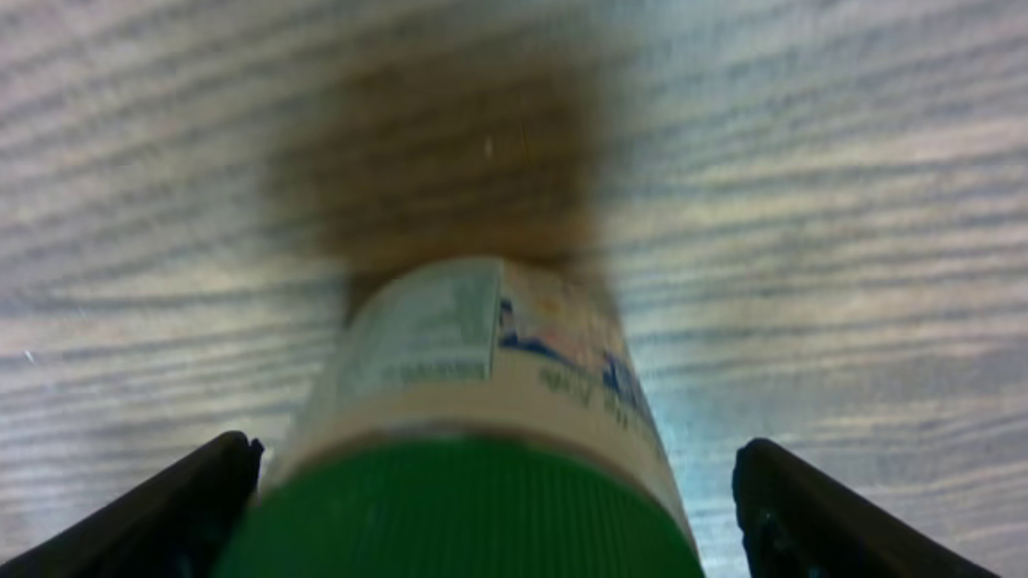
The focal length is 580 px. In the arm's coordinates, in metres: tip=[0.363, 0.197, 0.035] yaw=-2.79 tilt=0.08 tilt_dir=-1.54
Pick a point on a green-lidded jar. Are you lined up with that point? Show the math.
Green-lidded jar: at (472, 465)
Where the gripper would land: (508, 343)
Offset right in the picture ≈ -0.006 m
Offset up in the picture ≈ 0.017 m, ignoring height (the point only appears below the landing spot because of the viewpoint)
Picture right, in the arm's axes = (cos(yaw), sin(yaw)) = (cos(-2.79), sin(-2.79)) = (-0.939, -0.344)
Picture up, in the arm's axes = (-sin(yaw), cos(yaw)) = (0.344, -0.939)
Move = offset right · picture right + offset up · picture up = -0.006 · (-0.939, -0.344) + 0.017 · (0.344, -0.939) = (0.011, -0.014) m
Goal = tip + move = (0.363, 0.197) + (0.011, -0.014) = (0.374, 0.183) m
Length of the move = √(0.011² + (-0.014)²) = 0.018 m
Lined up (within 0.02 m)? 0.018 < 0.02, so yes
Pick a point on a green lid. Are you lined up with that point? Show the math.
Green lid: at (475, 505)
Where the gripper would land: (508, 343)
Offset right in the picture ≈ -0.005 m
Offset up in the picture ≈ 0.016 m, ignoring height (the point only appears below the landing spot because of the viewpoint)
Picture right, in the arm's axes = (cos(yaw), sin(yaw)) = (cos(-2.79), sin(-2.79)) = (-0.939, -0.344)
Picture up, in the arm's axes = (-sin(yaw), cos(yaw)) = (0.344, -0.939)
Move = offset right · picture right + offset up · picture up = -0.005 · (-0.939, -0.344) + 0.016 · (0.344, -0.939) = (0.010, -0.013) m
Goal = tip + move = (0.363, 0.197) + (0.010, -0.013) = (0.373, 0.184) m
Length of the move = √(0.010² + (-0.013)²) = 0.016 m
Lined up (within 0.02 m)? 0.016 < 0.02, so yes
